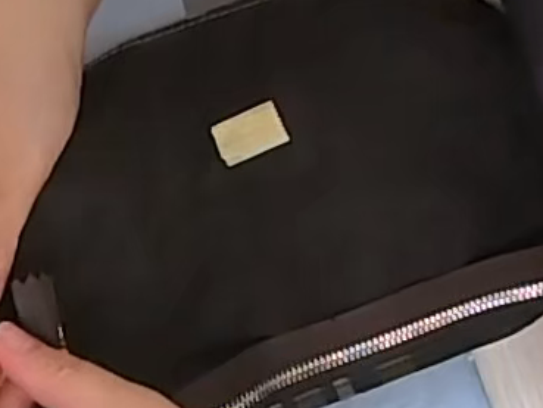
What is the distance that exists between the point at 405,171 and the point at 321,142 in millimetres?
37

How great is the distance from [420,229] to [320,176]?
0.150ft

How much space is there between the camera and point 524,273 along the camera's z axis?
1.101 ft

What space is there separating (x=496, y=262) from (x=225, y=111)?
0.406 ft

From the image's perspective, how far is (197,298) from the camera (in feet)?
1.070

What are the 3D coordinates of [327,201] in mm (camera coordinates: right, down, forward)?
(22, -2, 341)

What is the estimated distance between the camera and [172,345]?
1.047 feet

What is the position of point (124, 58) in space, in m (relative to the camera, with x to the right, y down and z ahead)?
(-0.061, -0.060, 0.332)

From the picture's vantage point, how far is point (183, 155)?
333 mm

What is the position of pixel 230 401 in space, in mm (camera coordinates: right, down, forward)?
(-16, 73, 314)

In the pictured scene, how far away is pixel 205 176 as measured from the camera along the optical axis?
0.334 metres

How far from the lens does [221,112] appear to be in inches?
13.25

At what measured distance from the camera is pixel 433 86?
0.348 metres

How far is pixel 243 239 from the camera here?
0.335 meters

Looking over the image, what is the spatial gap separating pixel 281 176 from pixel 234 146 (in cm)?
2.3

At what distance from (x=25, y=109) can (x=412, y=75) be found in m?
0.162

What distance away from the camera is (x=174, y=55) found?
0.336m

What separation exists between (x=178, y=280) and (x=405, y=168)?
0.342 ft
